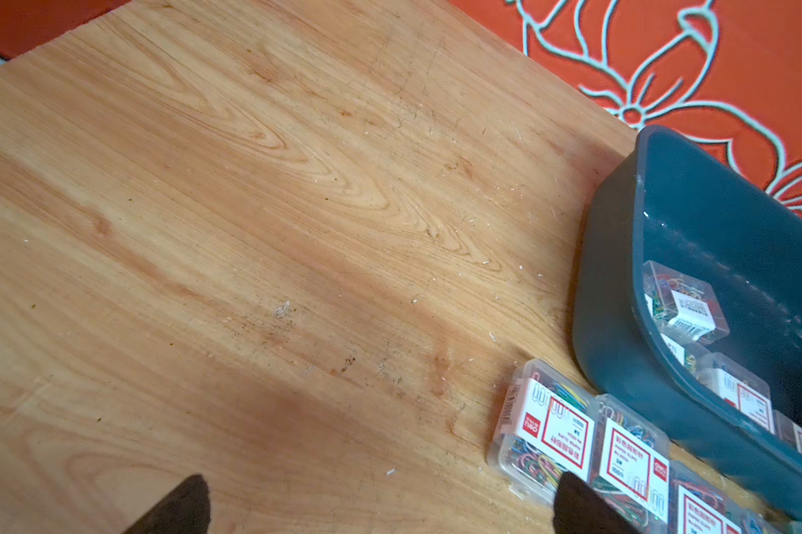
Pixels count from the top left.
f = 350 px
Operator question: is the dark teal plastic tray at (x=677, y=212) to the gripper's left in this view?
no
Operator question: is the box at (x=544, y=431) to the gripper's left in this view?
no
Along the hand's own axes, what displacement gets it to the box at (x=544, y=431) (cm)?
9.3 cm to the right; 6.4 cm down; 8.0 cm forward
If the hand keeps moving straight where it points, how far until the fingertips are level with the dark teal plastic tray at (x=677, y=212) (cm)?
about 27.9 cm
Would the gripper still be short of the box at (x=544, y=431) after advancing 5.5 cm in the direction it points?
yes
